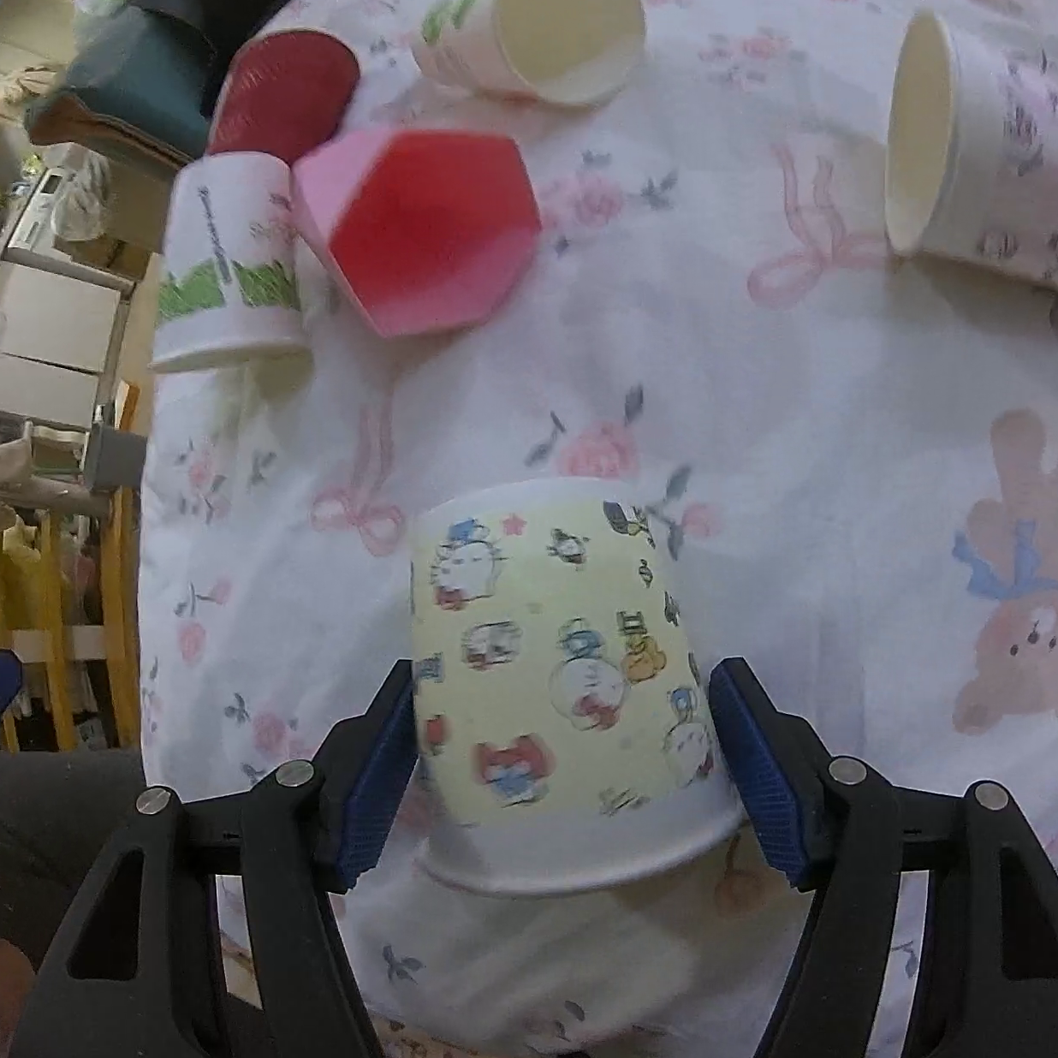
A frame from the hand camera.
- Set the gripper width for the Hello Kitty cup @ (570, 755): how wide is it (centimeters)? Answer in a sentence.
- A gripper closing on the Hello Kitty cup @ (570, 755) needs an opening of about 5.2 cm.
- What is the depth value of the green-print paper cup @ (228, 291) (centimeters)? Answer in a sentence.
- Seen from the camera, the green-print paper cup @ (228, 291) lies at a depth of 14.0 cm.
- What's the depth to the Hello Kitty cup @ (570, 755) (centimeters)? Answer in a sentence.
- Along the camera's viewing axis, the Hello Kitty cup @ (570, 755) is 7.8 cm out.
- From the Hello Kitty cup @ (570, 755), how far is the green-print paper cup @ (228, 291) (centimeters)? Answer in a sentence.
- The 3D distance between the Hello Kitty cup @ (570, 755) and the green-print paper cup @ (228, 291) comes to 17.9 cm.
